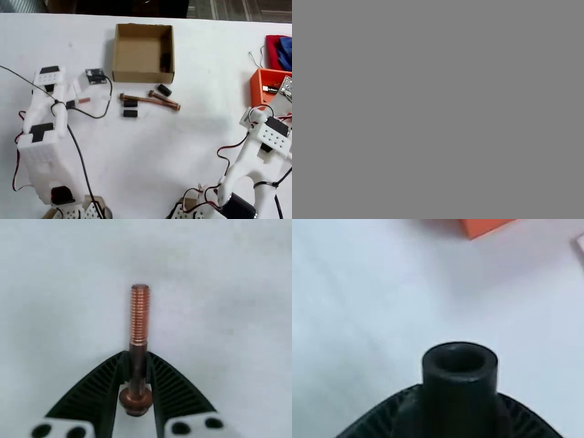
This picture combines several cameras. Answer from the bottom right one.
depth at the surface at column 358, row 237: 20 cm
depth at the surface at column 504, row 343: 19 cm
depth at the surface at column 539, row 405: 18 cm
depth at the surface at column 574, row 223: 19 cm
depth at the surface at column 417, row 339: 19 cm
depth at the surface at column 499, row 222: 19 cm
